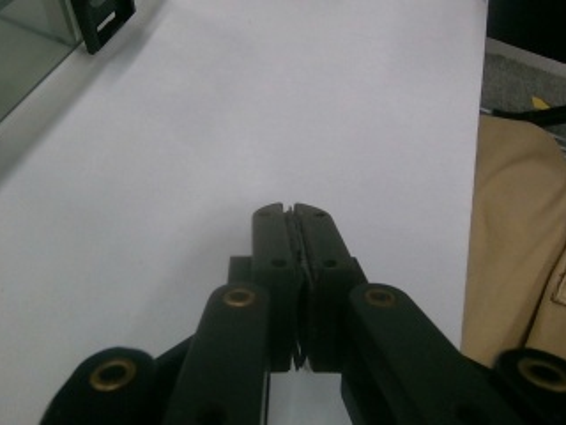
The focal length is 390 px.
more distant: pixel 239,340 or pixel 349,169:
Pixel 349,169
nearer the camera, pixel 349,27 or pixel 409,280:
Pixel 409,280
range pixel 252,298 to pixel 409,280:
68 millimeters
